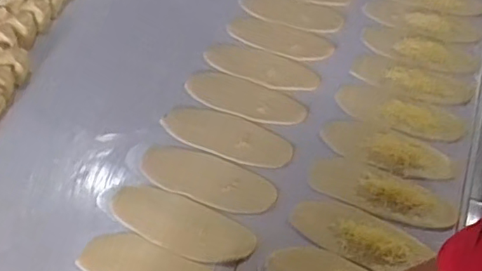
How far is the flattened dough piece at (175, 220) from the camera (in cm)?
69.4
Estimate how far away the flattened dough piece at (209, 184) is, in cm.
73.7
